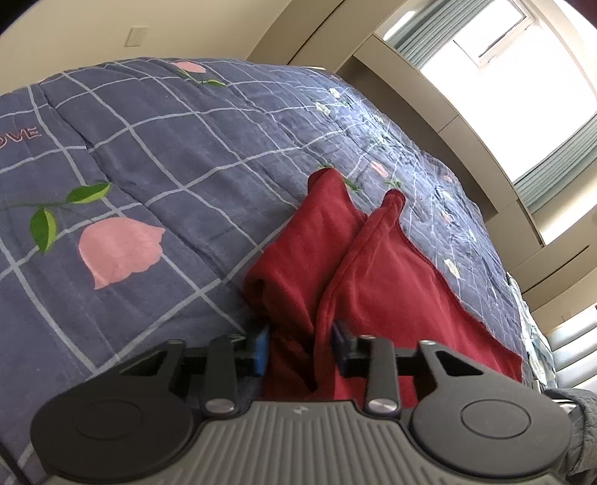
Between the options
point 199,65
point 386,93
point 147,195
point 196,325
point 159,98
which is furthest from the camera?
point 386,93

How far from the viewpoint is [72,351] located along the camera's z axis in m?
0.079

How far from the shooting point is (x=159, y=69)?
22.0 centimetres

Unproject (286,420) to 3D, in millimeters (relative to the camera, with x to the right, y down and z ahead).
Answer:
(-4, 37, 55)

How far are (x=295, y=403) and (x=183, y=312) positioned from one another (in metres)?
0.083

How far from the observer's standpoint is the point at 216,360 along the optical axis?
82 millimetres

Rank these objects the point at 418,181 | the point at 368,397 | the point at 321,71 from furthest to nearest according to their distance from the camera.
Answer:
the point at 321,71 > the point at 418,181 > the point at 368,397

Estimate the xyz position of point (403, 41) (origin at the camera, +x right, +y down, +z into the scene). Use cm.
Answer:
(71.6, -154.0, 141.7)

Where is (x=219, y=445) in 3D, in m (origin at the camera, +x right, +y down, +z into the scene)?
(-0.017, 0.039, 0.046)

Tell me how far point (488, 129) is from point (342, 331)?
228.1 centimetres

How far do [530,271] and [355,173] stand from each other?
80.75 inches

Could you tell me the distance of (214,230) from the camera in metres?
0.165

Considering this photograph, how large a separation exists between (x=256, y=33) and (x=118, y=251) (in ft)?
5.903

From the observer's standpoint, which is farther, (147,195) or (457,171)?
(457,171)

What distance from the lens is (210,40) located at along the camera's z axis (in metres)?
1.035

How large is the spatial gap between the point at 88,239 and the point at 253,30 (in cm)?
175.3

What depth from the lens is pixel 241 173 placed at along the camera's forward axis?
212 millimetres

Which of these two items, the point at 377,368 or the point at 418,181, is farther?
the point at 418,181

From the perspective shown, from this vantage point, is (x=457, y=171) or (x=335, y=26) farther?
(x=457, y=171)

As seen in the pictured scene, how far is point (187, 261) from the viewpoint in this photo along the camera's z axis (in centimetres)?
14.0

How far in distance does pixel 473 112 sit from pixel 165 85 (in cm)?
219.5

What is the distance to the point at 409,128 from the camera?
5.102ft

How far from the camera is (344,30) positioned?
1.197 m
